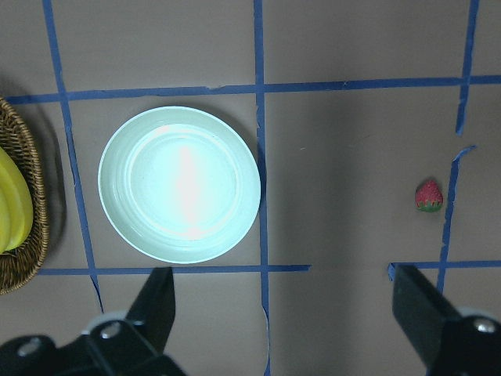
> how wide the mint-green plate is?
19.8 cm.
> If I'm looking through this camera, how far away is the mint-green plate?
46.5 cm.
